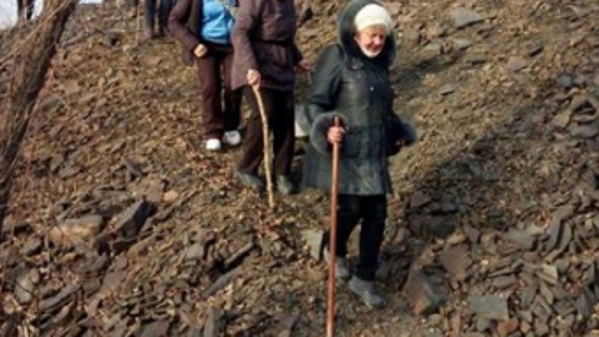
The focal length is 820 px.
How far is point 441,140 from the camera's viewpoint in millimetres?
6534

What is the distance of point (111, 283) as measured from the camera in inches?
225

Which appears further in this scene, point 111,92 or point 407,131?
point 111,92

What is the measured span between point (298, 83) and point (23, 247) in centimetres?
304

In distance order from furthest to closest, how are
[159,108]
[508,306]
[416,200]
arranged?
[159,108], [416,200], [508,306]

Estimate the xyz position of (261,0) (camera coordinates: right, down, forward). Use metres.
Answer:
(-0.26, -1.16, 5.70)

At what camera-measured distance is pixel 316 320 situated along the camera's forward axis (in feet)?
16.6

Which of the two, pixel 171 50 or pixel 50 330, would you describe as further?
pixel 171 50

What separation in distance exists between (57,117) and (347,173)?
4.23 m

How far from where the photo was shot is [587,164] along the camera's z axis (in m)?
5.86

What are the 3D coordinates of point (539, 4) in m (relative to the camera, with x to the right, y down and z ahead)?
(2.32, -1.58, 7.82)

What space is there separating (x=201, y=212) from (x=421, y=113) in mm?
2126

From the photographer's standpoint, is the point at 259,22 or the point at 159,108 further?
the point at 159,108

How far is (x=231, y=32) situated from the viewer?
589 centimetres

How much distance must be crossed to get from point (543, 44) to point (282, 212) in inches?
116

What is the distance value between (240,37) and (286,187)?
117 centimetres

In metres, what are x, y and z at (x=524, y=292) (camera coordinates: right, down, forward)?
(1.39, 0.76, 5.06)

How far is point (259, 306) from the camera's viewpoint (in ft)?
17.0

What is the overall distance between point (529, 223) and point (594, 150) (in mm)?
872

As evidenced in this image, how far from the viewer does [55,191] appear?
274 inches

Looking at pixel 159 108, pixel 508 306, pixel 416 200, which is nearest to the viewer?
pixel 508 306

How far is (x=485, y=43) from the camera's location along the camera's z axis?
24.9ft

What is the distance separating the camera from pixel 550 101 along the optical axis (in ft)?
21.5
